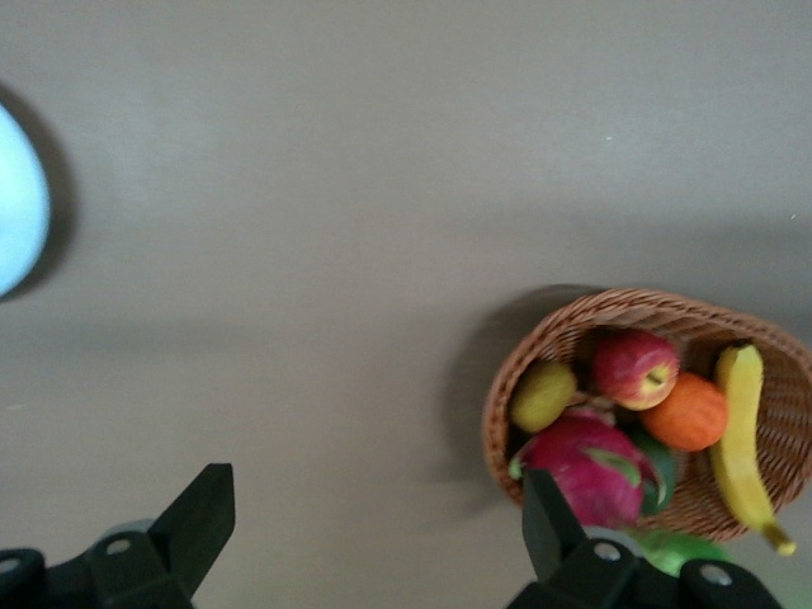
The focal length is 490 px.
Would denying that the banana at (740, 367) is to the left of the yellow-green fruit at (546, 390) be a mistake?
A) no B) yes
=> A
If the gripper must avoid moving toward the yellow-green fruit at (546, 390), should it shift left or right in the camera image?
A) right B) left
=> B
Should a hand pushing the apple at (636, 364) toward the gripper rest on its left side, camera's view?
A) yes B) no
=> B
